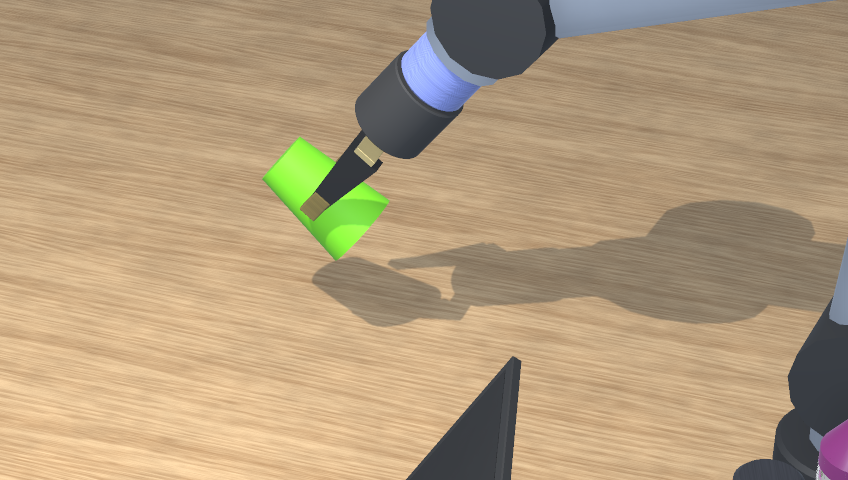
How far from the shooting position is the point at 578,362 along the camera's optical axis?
1.98 metres

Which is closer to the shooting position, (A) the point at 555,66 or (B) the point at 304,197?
(B) the point at 304,197

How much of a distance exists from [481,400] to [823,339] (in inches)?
11.45

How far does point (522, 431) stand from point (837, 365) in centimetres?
29.0

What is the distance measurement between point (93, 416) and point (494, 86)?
75.1cm

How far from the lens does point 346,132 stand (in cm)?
236.1

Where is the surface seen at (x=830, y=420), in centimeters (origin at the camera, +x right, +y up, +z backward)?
(32.4, -14.4, -176.5)

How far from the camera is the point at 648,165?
2.31 m

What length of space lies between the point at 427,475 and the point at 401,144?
13.15 inches

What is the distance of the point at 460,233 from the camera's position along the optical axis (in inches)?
85.79

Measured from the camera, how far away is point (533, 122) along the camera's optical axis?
2.39m

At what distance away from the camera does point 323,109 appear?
240.7 centimetres

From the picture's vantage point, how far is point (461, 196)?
2245 millimetres

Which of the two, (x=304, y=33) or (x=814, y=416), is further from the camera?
(x=304, y=33)

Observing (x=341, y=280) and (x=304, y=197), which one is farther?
(x=341, y=280)

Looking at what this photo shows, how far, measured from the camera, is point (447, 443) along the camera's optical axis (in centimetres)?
165.1

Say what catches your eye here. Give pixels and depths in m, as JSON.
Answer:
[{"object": "cup", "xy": [337, 218], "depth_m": 1.927}]

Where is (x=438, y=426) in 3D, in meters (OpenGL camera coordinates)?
(0.012, -0.159, -1.891)
